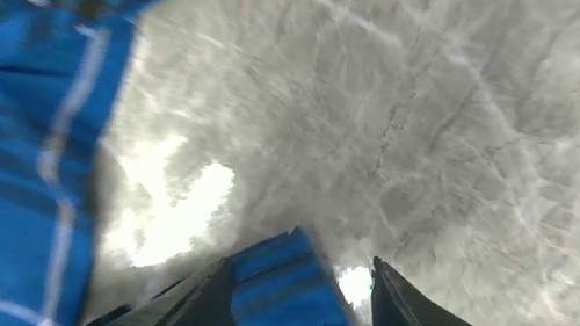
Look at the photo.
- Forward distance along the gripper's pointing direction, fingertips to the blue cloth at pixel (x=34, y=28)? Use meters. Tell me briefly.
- About 0.040 metres.
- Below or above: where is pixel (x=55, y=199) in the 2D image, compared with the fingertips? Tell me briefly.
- In the 2D image, pixel (x=55, y=199) is above the fingertips.
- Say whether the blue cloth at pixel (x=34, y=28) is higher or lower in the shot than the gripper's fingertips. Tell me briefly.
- The blue cloth at pixel (x=34, y=28) is higher in the shot.
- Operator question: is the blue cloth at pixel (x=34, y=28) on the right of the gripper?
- no
